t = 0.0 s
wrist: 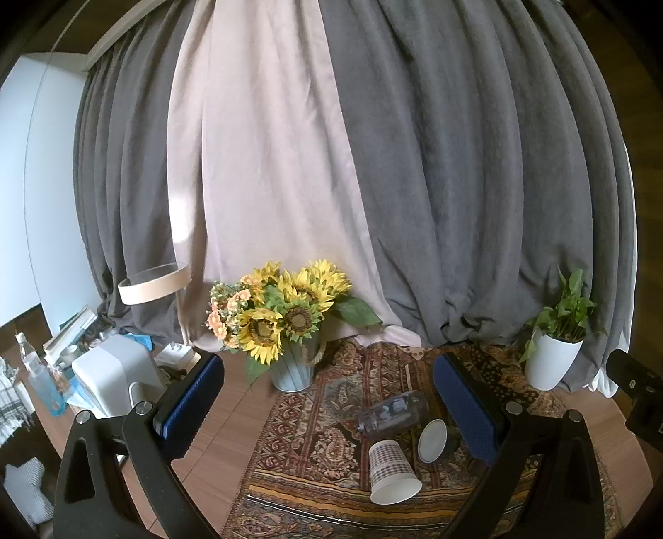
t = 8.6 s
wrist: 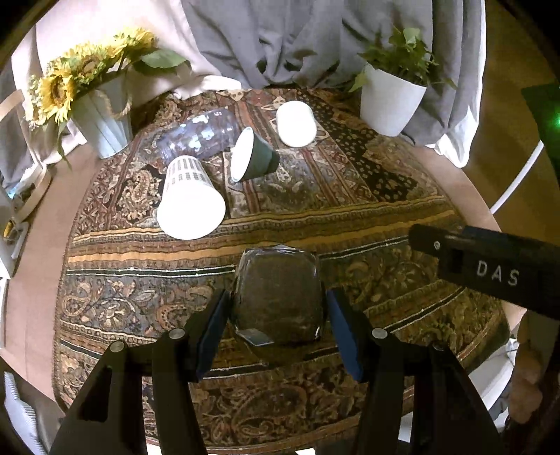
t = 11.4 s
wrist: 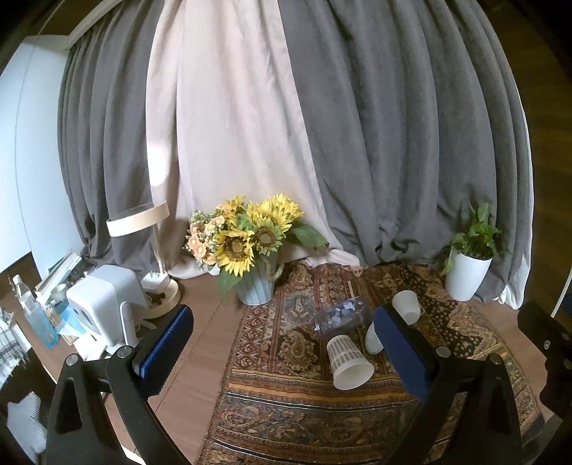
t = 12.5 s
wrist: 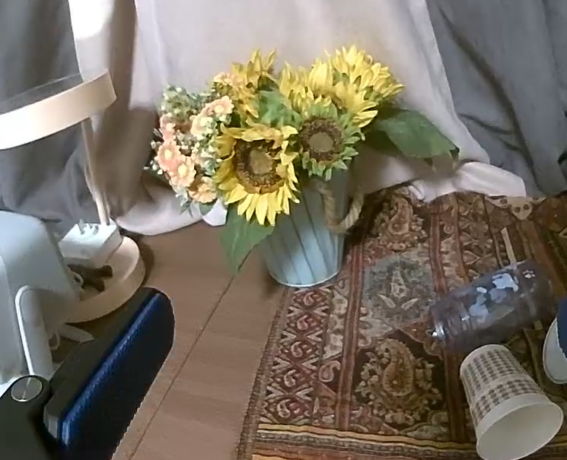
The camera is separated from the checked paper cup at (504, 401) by 31.9 cm.
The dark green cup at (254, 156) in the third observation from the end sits 25.1 cm from the camera.
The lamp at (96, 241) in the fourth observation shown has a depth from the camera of 65.1 cm.
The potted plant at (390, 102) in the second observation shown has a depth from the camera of 33.5 cm.
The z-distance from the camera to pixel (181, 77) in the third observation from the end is 34.3 cm.
